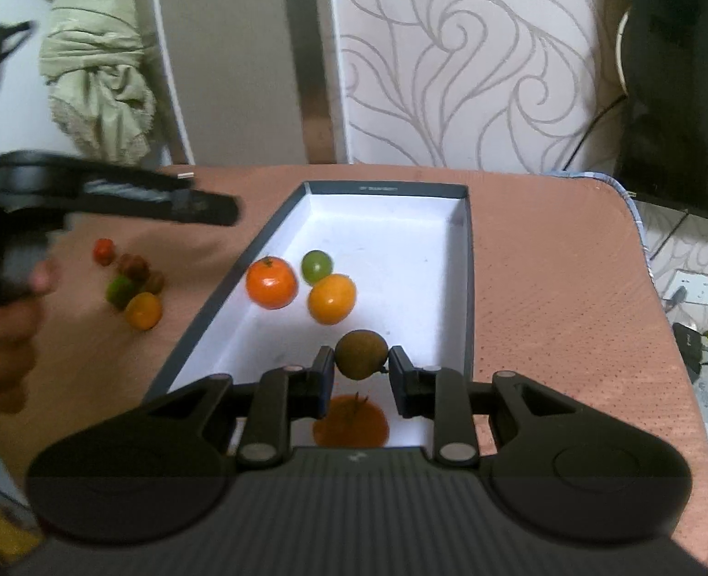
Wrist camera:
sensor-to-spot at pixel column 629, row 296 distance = 234 millimetres
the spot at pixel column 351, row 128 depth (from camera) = 549 millimetres
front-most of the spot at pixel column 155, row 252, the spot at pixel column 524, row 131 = the spot at pixel column 155, row 252
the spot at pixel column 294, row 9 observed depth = 374 millimetres
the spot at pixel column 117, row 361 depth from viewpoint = 234 millimetres
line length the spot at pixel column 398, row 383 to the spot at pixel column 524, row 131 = 520 millimetres
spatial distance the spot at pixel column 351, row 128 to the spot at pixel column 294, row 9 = 235 millimetres
